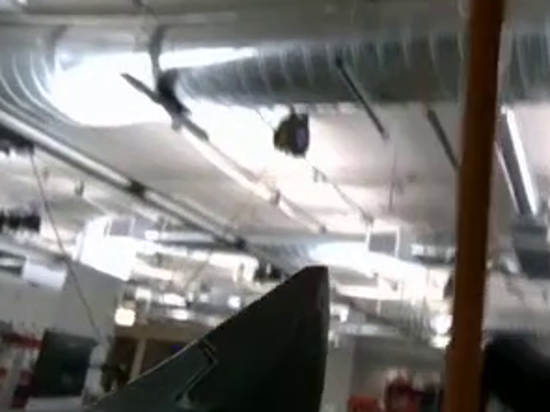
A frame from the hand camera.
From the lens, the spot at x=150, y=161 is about 495 centimetres away.
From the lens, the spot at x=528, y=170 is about 392 centimetres away.
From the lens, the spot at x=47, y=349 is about 419 centimetres away.
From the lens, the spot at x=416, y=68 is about 260 centimetres away.
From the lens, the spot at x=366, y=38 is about 268 centimetres away.
